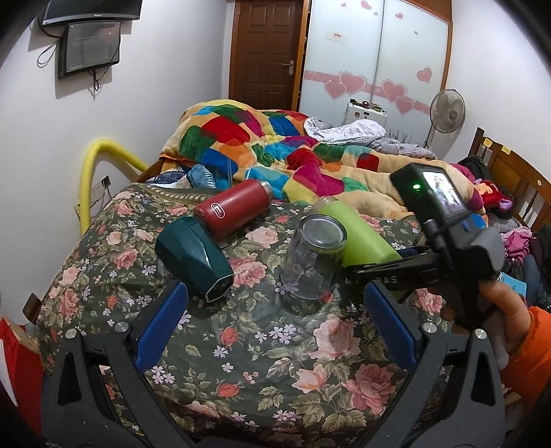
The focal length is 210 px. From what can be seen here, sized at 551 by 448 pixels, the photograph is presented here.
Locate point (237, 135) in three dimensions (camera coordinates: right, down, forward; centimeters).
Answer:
(-13.4, -29.8, 68.1)

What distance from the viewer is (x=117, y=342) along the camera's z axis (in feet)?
0.179

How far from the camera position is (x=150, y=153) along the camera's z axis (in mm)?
1367

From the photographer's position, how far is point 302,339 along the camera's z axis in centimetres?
20.5

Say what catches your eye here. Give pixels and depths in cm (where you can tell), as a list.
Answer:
- dark teal cup (196, 258): 20.7 cm
- patchwork quilt (276, 152): 77.7 cm
- red flask (234, 210): 29.1 cm
- wall-mounted screen (90, 45)
- flowered bedspread (262, 348): 19.6 cm
- standing fan (446, 114)

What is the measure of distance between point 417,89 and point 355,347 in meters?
2.375

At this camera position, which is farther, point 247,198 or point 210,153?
point 210,153

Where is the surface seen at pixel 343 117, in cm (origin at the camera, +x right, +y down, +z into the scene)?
(67.0, -104.5, 186.5)

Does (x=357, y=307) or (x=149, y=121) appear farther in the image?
(x=149, y=121)

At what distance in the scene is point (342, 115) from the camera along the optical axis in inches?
73.13

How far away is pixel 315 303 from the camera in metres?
0.239

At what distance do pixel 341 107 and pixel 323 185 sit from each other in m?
1.672

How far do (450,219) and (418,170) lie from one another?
5.1 cm

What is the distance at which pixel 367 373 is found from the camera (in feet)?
0.563

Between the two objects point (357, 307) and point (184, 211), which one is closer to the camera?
point (357, 307)

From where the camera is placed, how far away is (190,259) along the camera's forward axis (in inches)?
8.13

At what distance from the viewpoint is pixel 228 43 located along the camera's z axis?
6.354 feet

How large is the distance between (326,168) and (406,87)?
181.1 cm
